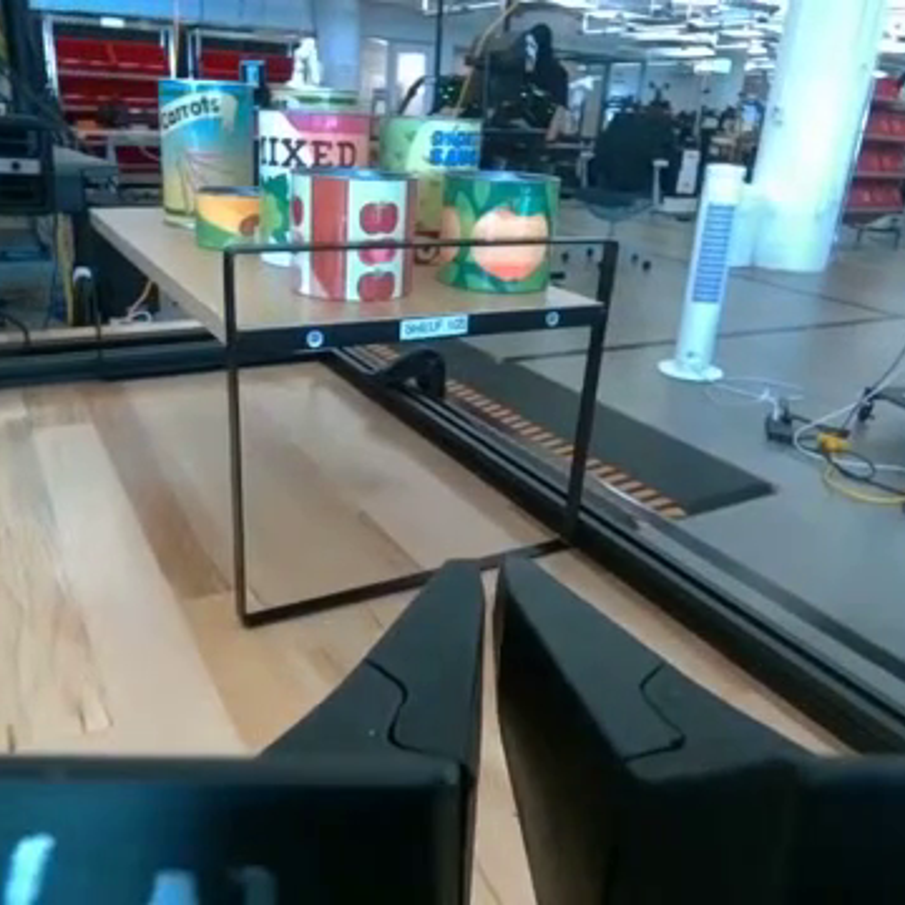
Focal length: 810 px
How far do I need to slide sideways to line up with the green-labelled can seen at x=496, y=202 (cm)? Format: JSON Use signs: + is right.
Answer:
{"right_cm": 3.5}
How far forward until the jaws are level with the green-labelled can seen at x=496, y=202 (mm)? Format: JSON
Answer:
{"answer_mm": 351}
